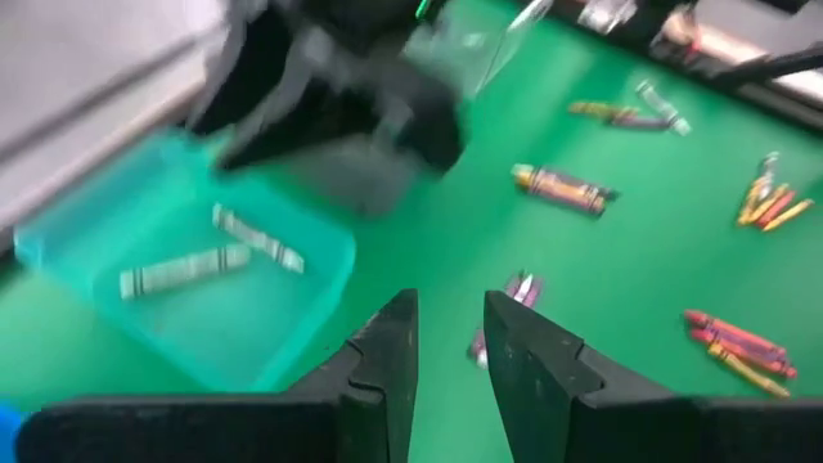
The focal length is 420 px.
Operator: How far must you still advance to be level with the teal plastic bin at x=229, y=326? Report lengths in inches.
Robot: The teal plastic bin at x=229, y=326: 6.8 in.
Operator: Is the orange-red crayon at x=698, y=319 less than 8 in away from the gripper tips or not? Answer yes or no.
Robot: no
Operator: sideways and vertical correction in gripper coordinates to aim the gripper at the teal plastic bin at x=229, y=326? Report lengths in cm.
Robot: Aligning the claw with the teal plastic bin at x=229, y=326 in the gripper's own frame takes 15.1 cm left and 11.6 cm down.
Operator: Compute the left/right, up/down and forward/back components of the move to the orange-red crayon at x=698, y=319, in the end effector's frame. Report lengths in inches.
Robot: The gripper should go 9.7 in right, 5.7 in down and 9.1 in forward.
